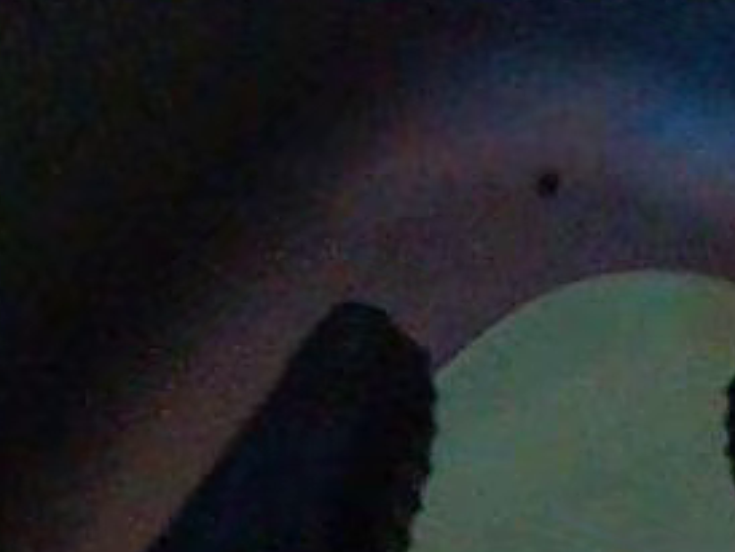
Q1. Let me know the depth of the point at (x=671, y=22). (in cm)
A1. About 30.1 centimeters from the camera.

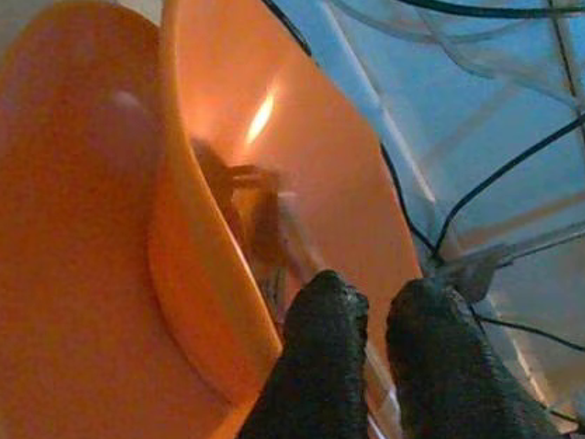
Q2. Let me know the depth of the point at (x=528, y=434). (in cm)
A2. About 5.8 centimeters from the camera.

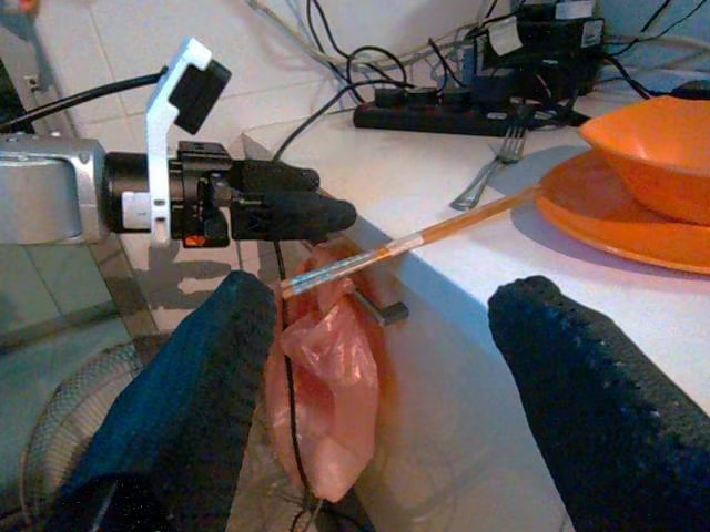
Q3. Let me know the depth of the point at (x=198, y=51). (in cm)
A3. About 22.9 centimeters from the camera.

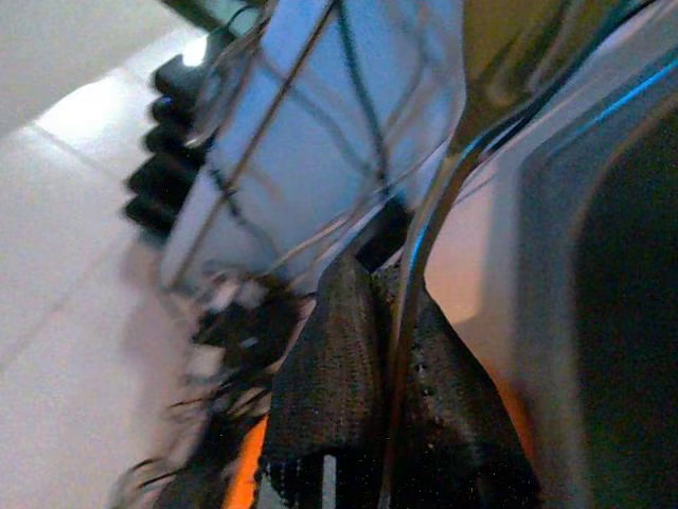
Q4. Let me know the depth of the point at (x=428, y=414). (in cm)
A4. About 6.1 centimeters from the camera.

